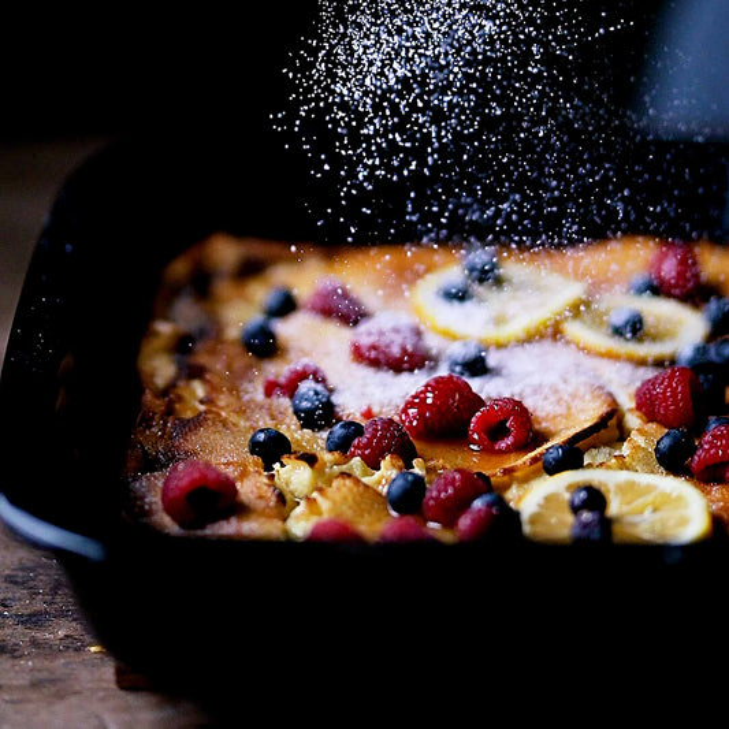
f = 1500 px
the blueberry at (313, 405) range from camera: 17.6 inches.
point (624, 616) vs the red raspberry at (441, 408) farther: The red raspberry at (441, 408).
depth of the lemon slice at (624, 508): 15.1 inches.
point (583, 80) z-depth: 19.8 inches.
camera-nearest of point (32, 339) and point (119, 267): Point (32, 339).
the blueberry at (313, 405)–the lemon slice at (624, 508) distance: 4.2 inches.
